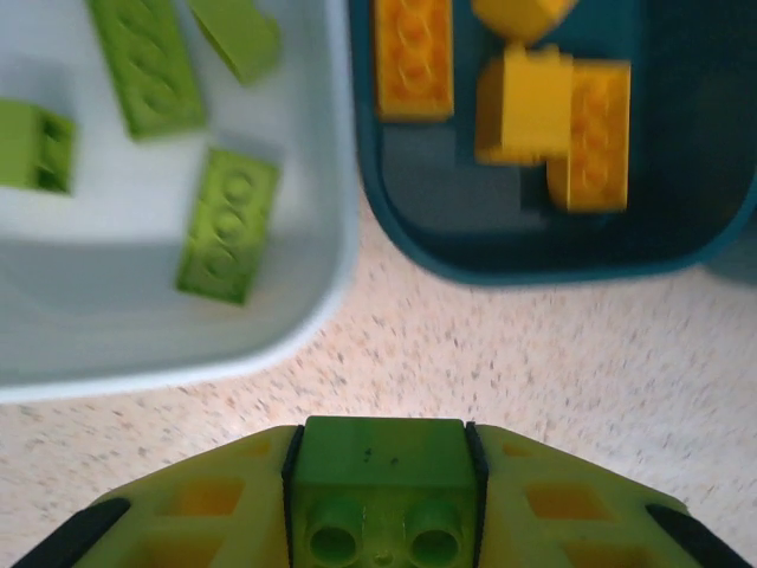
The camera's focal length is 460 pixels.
Q: If the orange-yellow brick located at (587, 180) and the small green lego located at (225, 245) are sorted by x with reverse=True, which ends up last, the orange-yellow brick located at (587, 180) or the small green lego located at (225, 245)?
(1) the orange-yellow brick
(2) the small green lego
A: 2
Q: If you push the orange-yellow brick located at (587, 180) toward the centre of the photo, on which side of it are you, right or left?
(1) right
(2) left
A: 1
Q: Pushing the small green lego located at (225, 245) leftward: does that bring it nearer the image centre?
(1) no
(2) yes
A: 1
